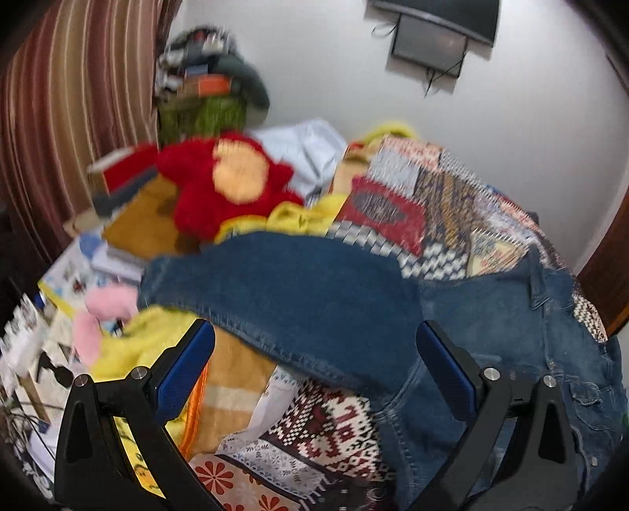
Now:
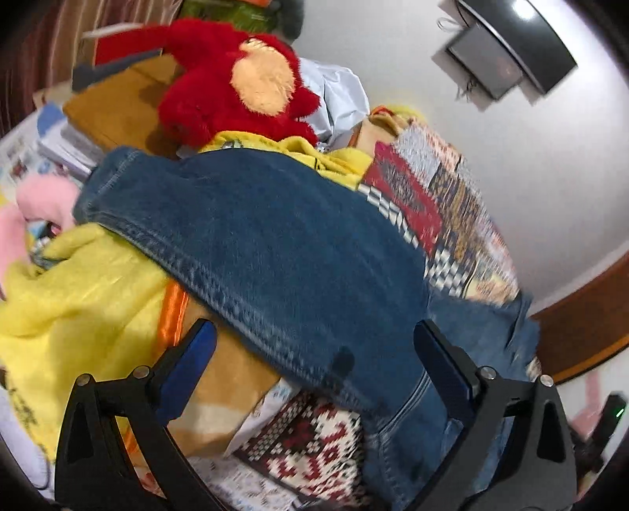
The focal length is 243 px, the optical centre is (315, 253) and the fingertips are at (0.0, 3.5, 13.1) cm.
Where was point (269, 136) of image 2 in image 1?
[258, 214]
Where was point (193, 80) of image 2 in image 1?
[189, 196]
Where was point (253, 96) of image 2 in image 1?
[235, 191]
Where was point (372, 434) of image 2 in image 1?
[378, 411]
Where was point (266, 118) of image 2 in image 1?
[251, 204]
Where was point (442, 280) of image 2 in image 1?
[440, 270]
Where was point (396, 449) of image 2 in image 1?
[406, 423]
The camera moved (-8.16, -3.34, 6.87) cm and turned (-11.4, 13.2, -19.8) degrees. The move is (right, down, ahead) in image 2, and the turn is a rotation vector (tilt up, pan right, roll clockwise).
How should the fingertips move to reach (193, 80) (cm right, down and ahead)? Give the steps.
Match in image 1: (189, 196)
Lens distortion: too large to triangulate
Depth ≈ 19.1 cm
Right of the camera ≈ -13.5 cm
Down from the camera ≈ -19.0 cm
From the fingertips = (right, down, depth) − fingertips = (-13.5, -19.0, 19.1) − (0.0, 3.5, 13.1) = (-13.5, -22.5, 6.0) cm
Between the fingers? no
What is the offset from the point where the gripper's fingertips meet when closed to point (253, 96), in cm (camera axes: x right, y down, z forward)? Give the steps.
Match in image 1: (235, 191)
Lens distortion: too large to triangulate
Depth ≈ 24.6 cm
Right of the camera ≈ -7.6 cm
Down from the camera ≈ -19.3 cm
From the fingertips = (right, down, depth) − fingertips = (-7.6, -19.3, 24.6) − (0.0, 3.5, 13.1) = (-7.6, -22.8, 11.5) cm
Between the fingers? no
